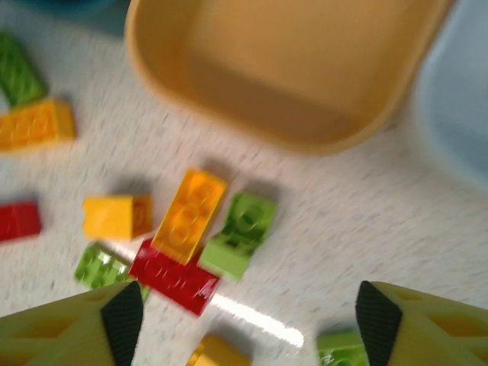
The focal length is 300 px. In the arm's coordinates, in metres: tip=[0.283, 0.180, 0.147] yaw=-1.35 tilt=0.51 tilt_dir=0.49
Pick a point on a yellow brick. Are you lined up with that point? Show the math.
Yellow brick: pixel (43, 123)
Spot straight below the gripper: (275, 236)
Gap right in the image: about -0.183 m
Gap up in the image: about 0.092 m
Image right, in the arm's axes = (cos(yaw), sin(yaw)) = (cos(-1.35), sin(-1.35)) = (0.219, -0.976)
Image up, in the arm's axes = (-sin(yaw), cos(yaw)) = (0.976, 0.219)
Move = gap right * image right + gap up * image up = -0.183 * (0.219, -0.976) + 0.092 * (0.976, 0.219) = (0.050, 0.199) m
Target = tip + move = (0.283, 0.180) + (0.050, 0.199) = (0.333, 0.379) m
Length of the move = sqrt(0.050^2 + 0.199^2) = 0.205 m
Lined up (within 0.02 m)? 0.205 >= 0.02, so no
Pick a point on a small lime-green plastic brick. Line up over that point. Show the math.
Small lime-green plastic brick: pixel (23, 87)
Spot straight below the gripper: (275, 236)
Gap right in the image: about -0.210 m
Gap up in the image: about 0.126 m
Image right, in the arm's axes = (cos(yaw), sin(yaw)) = (cos(-1.35), sin(-1.35)) = (0.219, -0.976)
Image up, in the arm's axes = (-sin(yaw), cos(yaw)) = (0.976, 0.219)
Move = gap right * image right + gap up * image up = -0.210 * (0.219, -0.976) + 0.126 * (0.976, 0.219) = (0.077, 0.233) m
Target = tip + move = (0.283, 0.180) + (0.077, 0.233) = (0.360, 0.413) m
Length of the move = sqrt(0.077^2 + 0.233^2) = 0.245 m
Lined up before moving (within 0.02 m)? 0.245 >= 0.02, so no
